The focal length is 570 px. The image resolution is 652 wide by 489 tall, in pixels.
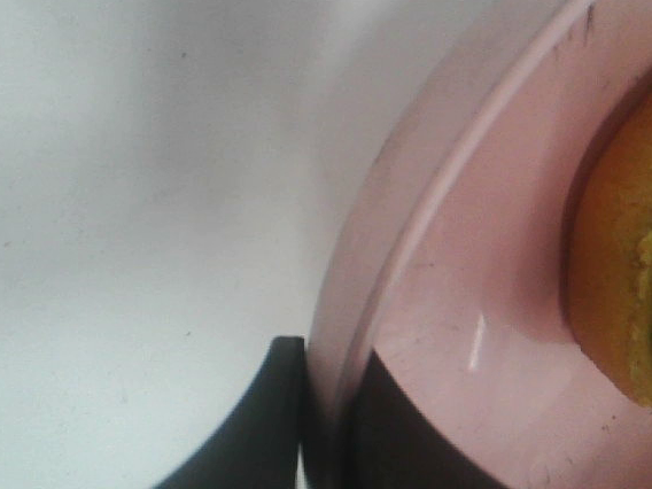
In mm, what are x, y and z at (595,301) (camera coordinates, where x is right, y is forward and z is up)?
(63, 137, -13)

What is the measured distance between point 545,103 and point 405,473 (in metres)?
0.081

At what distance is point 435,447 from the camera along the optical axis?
7.8 centimetres

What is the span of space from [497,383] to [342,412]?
0.061m

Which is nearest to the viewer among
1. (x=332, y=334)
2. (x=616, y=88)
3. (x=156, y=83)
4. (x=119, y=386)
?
(x=332, y=334)

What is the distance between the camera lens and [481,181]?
0.388ft

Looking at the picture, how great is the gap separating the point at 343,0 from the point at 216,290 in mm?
94

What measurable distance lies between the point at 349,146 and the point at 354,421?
4.24 inches

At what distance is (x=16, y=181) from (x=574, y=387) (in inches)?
6.03

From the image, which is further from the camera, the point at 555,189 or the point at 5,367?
the point at 5,367

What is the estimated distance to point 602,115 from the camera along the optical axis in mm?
127

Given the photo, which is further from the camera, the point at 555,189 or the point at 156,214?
the point at 156,214

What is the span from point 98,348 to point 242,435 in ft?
0.336

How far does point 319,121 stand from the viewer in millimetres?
171

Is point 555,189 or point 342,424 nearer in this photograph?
point 342,424

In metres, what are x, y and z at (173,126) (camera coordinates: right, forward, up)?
(-0.041, 0.153, 0.032)

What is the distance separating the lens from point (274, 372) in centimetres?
9.8

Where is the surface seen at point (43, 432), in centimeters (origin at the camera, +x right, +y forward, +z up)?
(-8.2, 16.9, -5.4)

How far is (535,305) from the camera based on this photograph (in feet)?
0.466

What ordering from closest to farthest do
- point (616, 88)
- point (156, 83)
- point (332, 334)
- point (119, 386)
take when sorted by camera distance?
point (332, 334) → point (616, 88) → point (156, 83) → point (119, 386)

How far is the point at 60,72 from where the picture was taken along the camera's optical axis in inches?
5.41

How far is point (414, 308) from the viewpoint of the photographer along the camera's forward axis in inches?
4.73

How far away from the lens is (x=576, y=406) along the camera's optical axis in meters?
0.159
